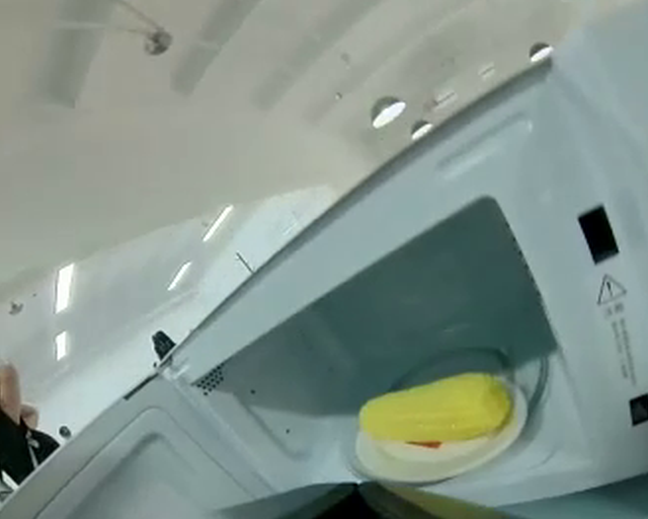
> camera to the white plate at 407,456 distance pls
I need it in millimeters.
Estimated at 217 millimeters.
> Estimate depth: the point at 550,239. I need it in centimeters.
Somewhere near 10.9 centimeters.
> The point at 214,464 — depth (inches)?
It's about 9.8 inches away.
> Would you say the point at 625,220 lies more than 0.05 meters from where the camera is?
yep
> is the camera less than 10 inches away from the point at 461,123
yep
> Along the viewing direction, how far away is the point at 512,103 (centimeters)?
10.1 centimeters or so.
